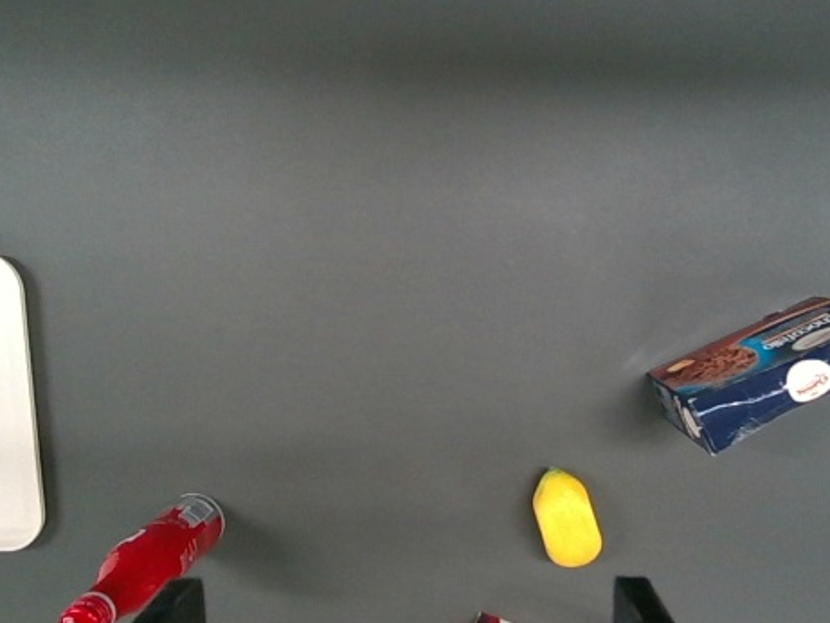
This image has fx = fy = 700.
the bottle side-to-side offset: 0.206m left
